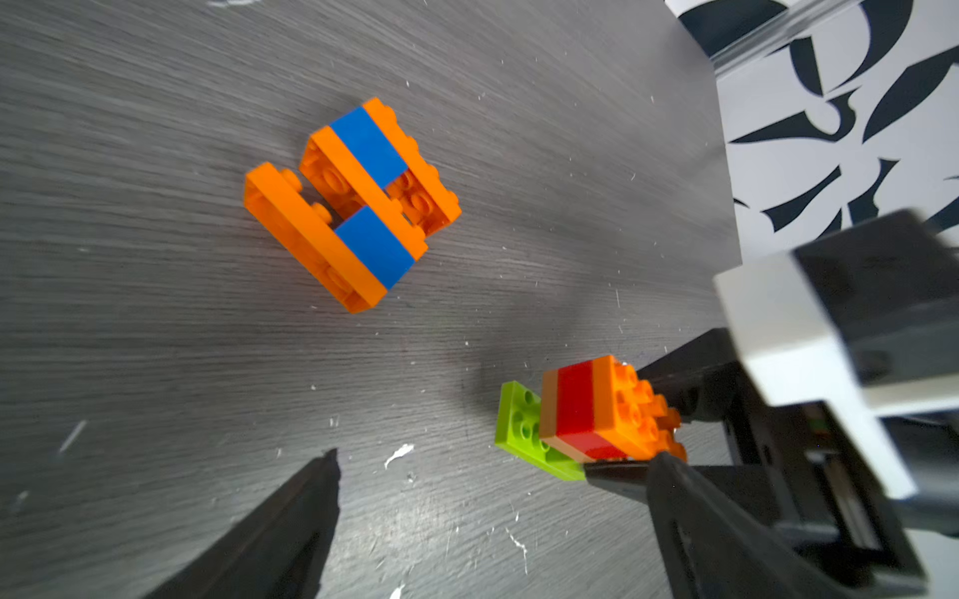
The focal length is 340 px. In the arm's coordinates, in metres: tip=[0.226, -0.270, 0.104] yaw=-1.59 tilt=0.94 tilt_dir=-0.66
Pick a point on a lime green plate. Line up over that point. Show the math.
Lime green plate: at (519, 420)
Going straight down, the gripper lands at: (370, 435)
Gap right in the picture ≈ 0.055 m
Gap up in the picture ≈ 0.006 m
Picture right, in the arm's axes = (cos(yaw), sin(yaw)) = (cos(-1.59), sin(-1.59)) = (-0.019, -1.000)
Picture up, in the arm's axes = (-sin(yaw), cos(yaw)) = (1.000, -0.019)
Move = gap right × picture right + gap up × picture up = 0.055 × (-0.019, -1.000) + 0.006 × (1.000, -0.019) = (0.005, -0.055) m
Target = tip + move = (0.226, -0.270) + (0.005, -0.055) = (0.231, -0.325) m
Distance to move = √(0.005² + (-0.055)²) = 0.055 m
Lined up before the move (within 0.02 m)? 0.055 ≥ 0.02, so no
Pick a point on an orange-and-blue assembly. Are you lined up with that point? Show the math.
Orange-and-blue assembly: at (354, 207)
Going straight down, the gripper lands at: (370, 435)
Gap right in the picture ≈ -0.022 m
Gap up in the picture ≈ 0.098 m
Picture right, in the arm's axes = (cos(yaw), sin(yaw)) = (cos(-1.59), sin(-1.59)) = (-0.019, -1.000)
Picture up, in the arm's axes = (-sin(yaw), cos(yaw)) = (1.000, -0.019)
Move = gap right × picture right + gap up × picture up = -0.022 × (-0.019, -1.000) + 0.098 × (1.000, -0.019) = (0.098, 0.020) m
Target = tip + move = (0.226, -0.270) + (0.098, 0.020) = (0.324, -0.250) m
Distance to move = √(0.098² + 0.020²) = 0.100 m
Lined up (within 0.02 m)? 0.100 ≥ 0.02, so no
